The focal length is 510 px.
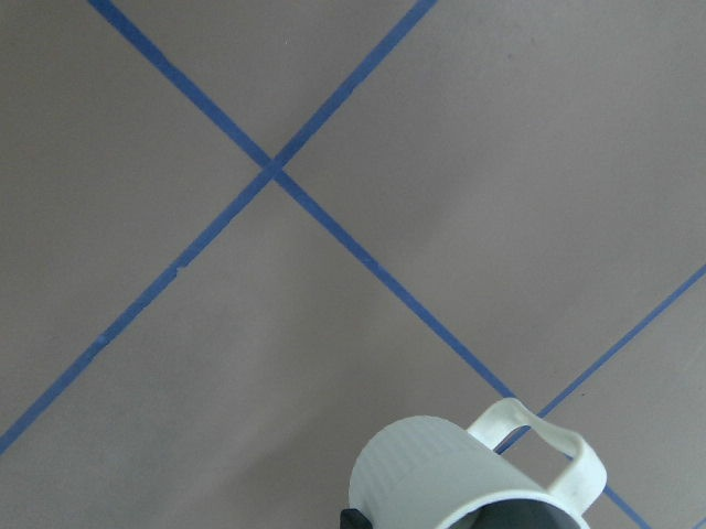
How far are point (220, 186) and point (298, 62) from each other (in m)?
0.10

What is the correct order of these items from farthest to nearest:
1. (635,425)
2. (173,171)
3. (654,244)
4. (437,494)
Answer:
(635,425)
(654,244)
(173,171)
(437,494)

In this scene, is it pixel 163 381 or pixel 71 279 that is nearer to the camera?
pixel 71 279

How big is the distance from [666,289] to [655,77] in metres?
0.22

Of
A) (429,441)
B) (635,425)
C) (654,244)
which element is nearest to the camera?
(429,441)

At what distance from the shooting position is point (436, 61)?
384 millimetres

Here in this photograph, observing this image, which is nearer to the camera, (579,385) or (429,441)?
(429,441)

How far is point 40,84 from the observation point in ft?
1.06

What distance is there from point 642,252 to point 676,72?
0.17 metres

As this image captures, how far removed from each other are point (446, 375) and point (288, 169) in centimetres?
25.3

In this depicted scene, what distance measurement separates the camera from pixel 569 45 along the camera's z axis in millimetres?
408

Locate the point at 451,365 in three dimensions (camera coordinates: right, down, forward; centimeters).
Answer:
(9.5, 9.4, 49.5)

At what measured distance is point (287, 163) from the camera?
1.252 feet

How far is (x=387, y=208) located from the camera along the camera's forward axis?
16.44 inches

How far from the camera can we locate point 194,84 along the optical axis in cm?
34.5

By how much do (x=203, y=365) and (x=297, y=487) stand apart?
168 millimetres

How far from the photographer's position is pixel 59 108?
32.9 centimetres

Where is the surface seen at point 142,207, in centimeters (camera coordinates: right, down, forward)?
(-15.0, -4.3, 36.5)

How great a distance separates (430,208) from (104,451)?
339mm

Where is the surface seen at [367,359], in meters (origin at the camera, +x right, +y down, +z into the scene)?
(0.013, 0.084, 0.466)

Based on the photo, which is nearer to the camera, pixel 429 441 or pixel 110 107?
pixel 429 441

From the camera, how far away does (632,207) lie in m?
0.48

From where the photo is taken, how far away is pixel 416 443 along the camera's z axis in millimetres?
234
